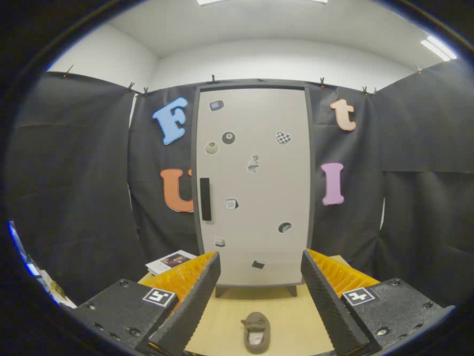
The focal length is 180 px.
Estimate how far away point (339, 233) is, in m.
1.126
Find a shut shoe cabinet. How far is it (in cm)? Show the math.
Position in the image: (255, 189)
Edges: (192, 187), (311, 187)
Apparent size = 311 - 192 = 119 px
Real size ≈ 37.2 cm
Depth = focal length × real size / apparent size = 180 × 37.2 / 119 = 56.3 cm
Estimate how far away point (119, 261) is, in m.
0.818
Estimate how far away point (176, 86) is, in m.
0.987
